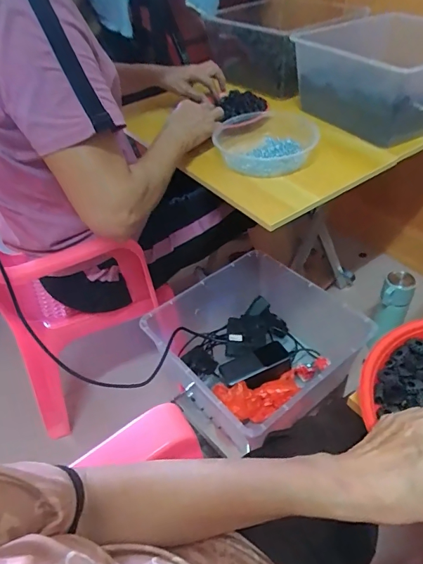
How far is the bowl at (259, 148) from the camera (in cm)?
78.3
